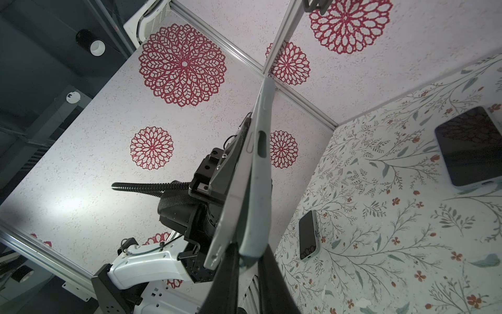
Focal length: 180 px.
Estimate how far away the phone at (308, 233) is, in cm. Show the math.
Real size: about 14.5 cm
Edges: (308, 212), (310, 258)
Size in pixels = sqrt((310 - 308)^2 + (258 - 212)^2) = 46 px
Depth = focal length * real size / size in pixels = 180 * 14.5 / 46 = 56.7 cm
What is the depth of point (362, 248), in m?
0.37
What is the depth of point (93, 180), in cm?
67.3
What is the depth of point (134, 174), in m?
0.70
